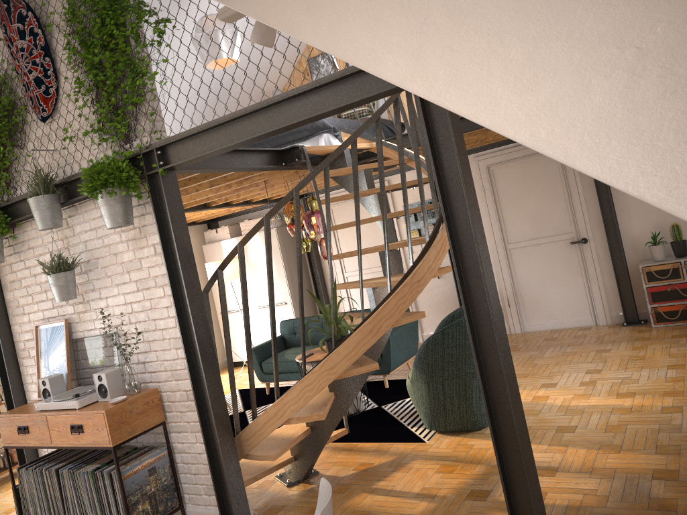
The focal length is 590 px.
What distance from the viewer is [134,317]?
4.14m

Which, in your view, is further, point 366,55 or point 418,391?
point 418,391

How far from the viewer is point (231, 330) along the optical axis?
30.5 ft

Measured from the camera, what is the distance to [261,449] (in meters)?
3.96

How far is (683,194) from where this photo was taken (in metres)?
0.74

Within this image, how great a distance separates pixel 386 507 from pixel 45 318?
2.97 meters

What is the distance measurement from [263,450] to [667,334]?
439 centimetres

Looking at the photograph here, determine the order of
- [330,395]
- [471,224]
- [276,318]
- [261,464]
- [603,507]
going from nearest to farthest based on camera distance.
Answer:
[471,224] < [603,507] < [330,395] < [261,464] < [276,318]

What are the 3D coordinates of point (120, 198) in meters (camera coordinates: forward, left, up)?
(3.77, 1.41, 0.21)

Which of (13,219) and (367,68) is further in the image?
(13,219)

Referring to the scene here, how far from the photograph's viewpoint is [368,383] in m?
6.68

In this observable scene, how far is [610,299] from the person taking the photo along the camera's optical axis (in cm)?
697

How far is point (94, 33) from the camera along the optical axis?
3905 millimetres

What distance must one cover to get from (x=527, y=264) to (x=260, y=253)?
150 inches

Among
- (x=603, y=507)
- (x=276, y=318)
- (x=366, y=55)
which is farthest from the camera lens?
(x=276, y=318)

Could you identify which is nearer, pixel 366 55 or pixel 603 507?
pixel 366 55

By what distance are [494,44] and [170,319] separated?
3.50 meters

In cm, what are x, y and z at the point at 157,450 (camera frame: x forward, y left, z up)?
(399, 125, -146)

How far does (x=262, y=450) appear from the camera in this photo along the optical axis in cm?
394

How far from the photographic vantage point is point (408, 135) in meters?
5.15

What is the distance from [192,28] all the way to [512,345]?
5242mm

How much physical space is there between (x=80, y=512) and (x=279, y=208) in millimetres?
2449

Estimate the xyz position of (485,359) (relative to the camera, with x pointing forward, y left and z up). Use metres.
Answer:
(2.83, -0.67, -0.60)
